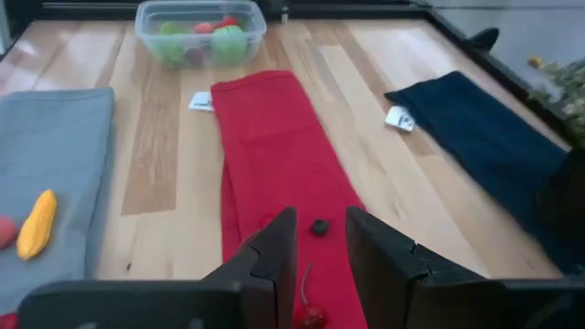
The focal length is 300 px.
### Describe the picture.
A black gripper is over a wooden table with red, grey-blue and navy cloths, a clear plastic container of green and red items, and a few small food-like objects.

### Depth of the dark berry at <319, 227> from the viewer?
It's about 25.8 centimeters away.

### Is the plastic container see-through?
Yes, it is.

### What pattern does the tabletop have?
Wood-grain planks

